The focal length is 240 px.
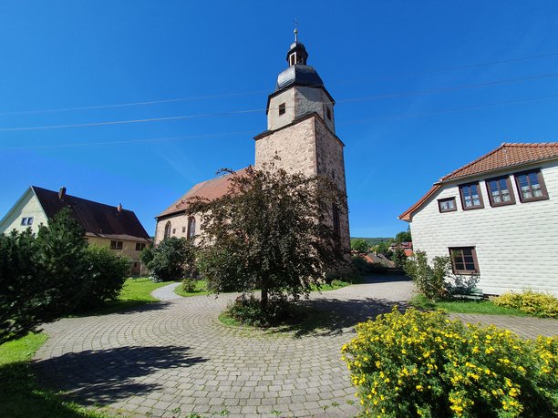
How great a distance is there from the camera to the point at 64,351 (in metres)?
5.70

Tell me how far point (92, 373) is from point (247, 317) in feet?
13.7

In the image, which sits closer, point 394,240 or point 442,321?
point 442,321

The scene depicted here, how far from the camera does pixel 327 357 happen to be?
507cm

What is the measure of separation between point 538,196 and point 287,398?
1295cm

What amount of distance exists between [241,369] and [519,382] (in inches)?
162

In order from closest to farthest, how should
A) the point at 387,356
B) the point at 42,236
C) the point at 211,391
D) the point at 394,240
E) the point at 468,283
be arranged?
the point at 387,356, the point at 211,391, the point at 42,236, the point at 468,283, the point at 394,240

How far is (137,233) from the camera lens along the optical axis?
37.0 meters

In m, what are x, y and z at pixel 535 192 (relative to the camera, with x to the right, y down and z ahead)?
(10.91, -0.70, 10.01)

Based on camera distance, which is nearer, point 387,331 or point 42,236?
point 387,331

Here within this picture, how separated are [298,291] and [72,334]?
22.5 feet

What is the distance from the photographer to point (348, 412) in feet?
10.7

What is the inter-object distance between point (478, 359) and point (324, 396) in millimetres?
2202

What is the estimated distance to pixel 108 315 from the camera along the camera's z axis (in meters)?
9.20

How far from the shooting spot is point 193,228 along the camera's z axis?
27672mm

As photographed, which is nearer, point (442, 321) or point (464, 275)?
point (442, 321)

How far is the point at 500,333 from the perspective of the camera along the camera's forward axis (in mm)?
2914

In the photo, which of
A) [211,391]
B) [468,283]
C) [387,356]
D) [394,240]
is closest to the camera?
[387,356]

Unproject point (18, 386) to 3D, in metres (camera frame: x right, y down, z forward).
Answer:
(-4.45, 3.04, 4.02)

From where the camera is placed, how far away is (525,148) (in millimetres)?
10938

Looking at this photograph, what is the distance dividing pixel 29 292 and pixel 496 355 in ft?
25.0

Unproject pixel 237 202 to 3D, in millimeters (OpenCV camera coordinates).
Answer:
(-1345, -207, 7633)

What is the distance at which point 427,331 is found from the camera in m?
3.04
